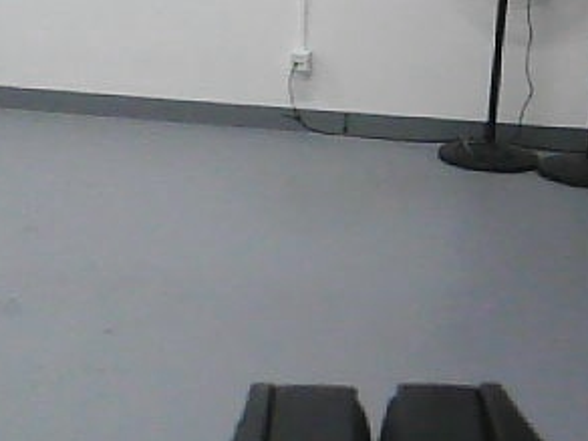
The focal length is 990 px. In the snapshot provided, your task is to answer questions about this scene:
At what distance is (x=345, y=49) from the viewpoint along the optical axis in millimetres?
3996

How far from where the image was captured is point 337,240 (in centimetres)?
290.3

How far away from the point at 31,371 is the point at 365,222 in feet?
4.139

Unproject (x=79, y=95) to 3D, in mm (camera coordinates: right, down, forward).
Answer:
(-884, -520, 4211)

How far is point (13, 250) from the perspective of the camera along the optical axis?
2.732m

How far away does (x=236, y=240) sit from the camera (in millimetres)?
2873

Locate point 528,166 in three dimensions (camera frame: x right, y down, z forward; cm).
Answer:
(88.3, -20.5, 369.4)

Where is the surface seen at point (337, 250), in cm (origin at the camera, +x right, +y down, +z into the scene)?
(12.3, 8.6, 281.4)

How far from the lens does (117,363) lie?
2.136 meters

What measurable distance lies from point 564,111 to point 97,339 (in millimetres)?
2352

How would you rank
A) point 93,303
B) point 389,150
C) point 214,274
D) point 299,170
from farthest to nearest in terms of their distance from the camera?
point 389,150
point 299,170
point 214,274
point 93,303

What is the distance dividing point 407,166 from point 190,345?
1.654m

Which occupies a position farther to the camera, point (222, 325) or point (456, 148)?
point (456, 148)

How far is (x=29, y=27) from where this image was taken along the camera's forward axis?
4155 millimetres

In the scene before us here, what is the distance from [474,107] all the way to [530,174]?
0.463 metres

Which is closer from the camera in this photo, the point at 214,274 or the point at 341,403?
the point at 341,403

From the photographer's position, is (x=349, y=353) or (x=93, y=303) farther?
(x=93, y=303)

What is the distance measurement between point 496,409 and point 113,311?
232.3 centimetres

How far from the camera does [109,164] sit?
3549 millimetres

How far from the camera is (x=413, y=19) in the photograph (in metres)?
3.915

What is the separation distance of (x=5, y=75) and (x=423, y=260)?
2252 millimetres

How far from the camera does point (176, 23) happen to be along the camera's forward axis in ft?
13.342

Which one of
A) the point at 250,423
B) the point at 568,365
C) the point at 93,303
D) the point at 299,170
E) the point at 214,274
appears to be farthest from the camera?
the point at 299,170
